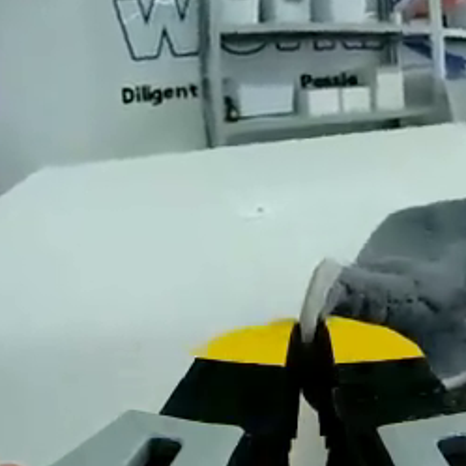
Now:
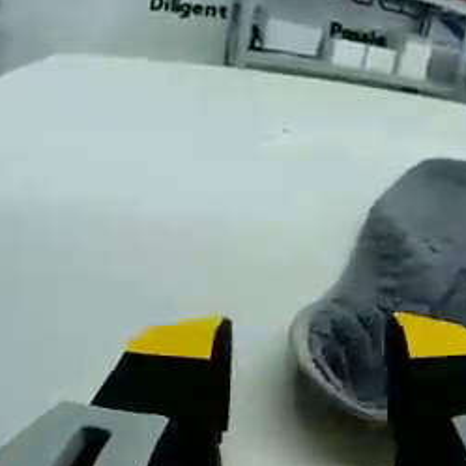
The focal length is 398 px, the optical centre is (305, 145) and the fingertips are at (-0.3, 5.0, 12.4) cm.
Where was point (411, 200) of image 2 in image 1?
[381, 257]
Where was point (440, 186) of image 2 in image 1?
[411, 233]
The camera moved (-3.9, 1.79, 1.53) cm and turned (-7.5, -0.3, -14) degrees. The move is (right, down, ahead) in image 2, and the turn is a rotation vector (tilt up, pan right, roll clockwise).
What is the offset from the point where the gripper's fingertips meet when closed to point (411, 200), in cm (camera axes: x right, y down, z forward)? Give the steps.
Match in image 1: (381, 257)
Lens distortion: small
Without the rotation = (381, 257) rotated by (7.5, 0.3, 14) degrees = (359, 218)
Parallax in x = 359 - 411 = -52 px
Pixels from centre = 359 - 305 = 54 px
Depth = (focal length × move right - pixels from centre × move ahead) / parallax = (398 × (-3.9) - 54 × 1.53) / (-52) = (-1552.2 - 82.62) / (-52) = -1634.82 / (-52) = 31.4 cm
Right of the camera ≈ 8.6 cm
Down from the camera ≈ 4.5 cm
From the fingertips = (right, down, depth) - fingertips = (8.6, 4.5, 31.4) - (-0.3, 5.0, 12.4) = (8.9, -0.5, 19.0) cm
If I closed now, would that point be between the fingertips? no
